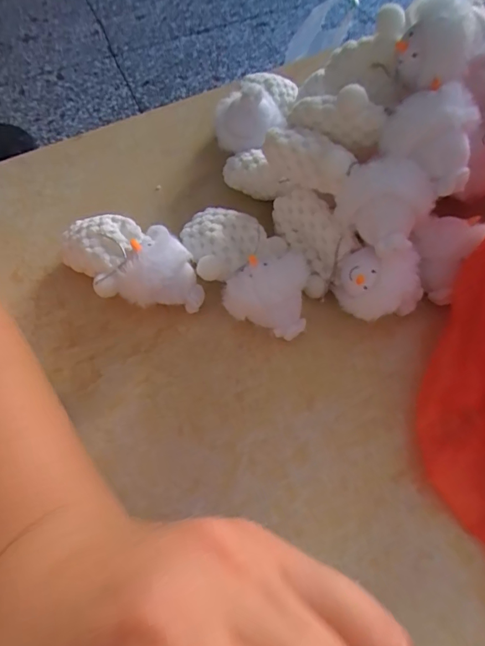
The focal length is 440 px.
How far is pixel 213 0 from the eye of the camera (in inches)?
80.12

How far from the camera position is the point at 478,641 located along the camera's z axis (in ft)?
0.525

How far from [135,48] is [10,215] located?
6.326 feet

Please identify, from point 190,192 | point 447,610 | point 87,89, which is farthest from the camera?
point 87,89

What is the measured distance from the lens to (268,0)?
1.851 metres

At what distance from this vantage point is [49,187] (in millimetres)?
300

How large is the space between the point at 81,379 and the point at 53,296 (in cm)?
5.8

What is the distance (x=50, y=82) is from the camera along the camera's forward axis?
1767 mm

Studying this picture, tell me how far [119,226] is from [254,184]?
82 mm

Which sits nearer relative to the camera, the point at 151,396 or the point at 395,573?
the point at 395,573

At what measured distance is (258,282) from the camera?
0.209m

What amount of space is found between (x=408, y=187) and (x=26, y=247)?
22.1 cm

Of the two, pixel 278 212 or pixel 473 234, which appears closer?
pixel 473 234

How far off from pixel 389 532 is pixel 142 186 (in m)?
0.244

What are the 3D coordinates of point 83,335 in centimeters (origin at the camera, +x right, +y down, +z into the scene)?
(-8.6, 0.7, 23.8)

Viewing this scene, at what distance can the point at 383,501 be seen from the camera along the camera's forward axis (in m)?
0.186

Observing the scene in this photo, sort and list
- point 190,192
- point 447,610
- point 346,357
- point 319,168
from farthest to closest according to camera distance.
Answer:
point 190,192, point 346,357, point 319,168, point 447,610

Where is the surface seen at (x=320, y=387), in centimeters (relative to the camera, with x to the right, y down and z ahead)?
(3.8, 3.2, 21.4)

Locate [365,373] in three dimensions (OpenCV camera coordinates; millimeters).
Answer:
(61, 25, 217)

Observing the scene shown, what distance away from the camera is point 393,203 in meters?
0.189

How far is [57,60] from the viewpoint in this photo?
72.13 inches

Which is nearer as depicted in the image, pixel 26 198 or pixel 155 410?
pixel 155 410

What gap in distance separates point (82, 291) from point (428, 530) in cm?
20.8
